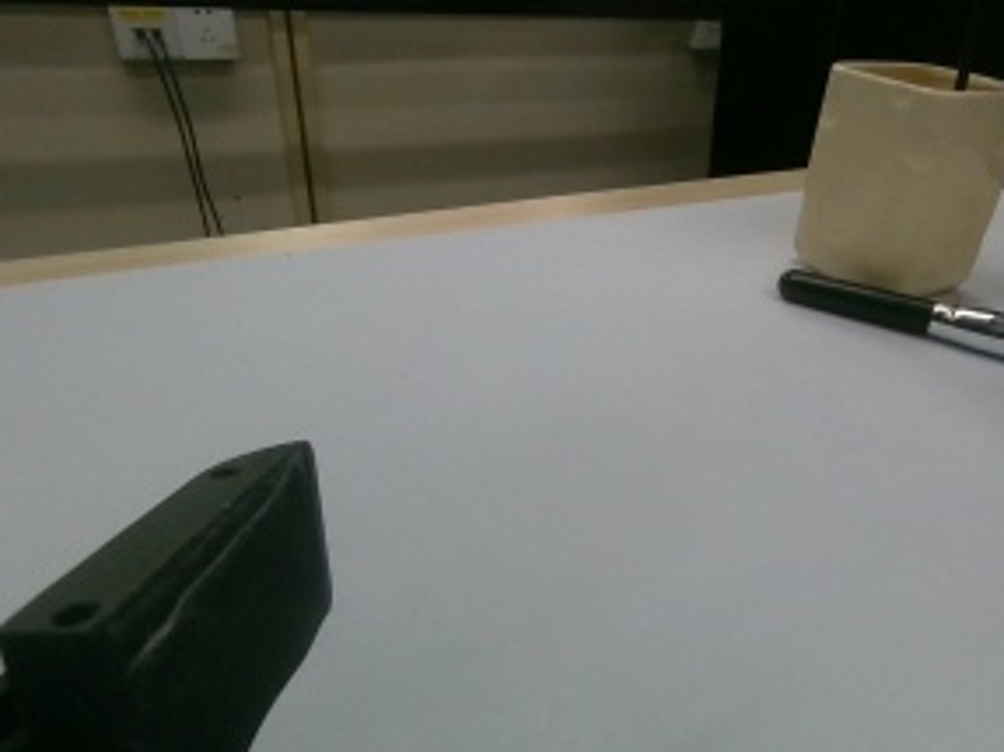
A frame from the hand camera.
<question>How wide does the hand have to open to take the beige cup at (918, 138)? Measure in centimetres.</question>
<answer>Around 9.6 centimetres</answer>
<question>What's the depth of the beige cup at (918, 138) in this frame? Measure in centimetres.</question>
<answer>Around 35.9 centimetres</answer>
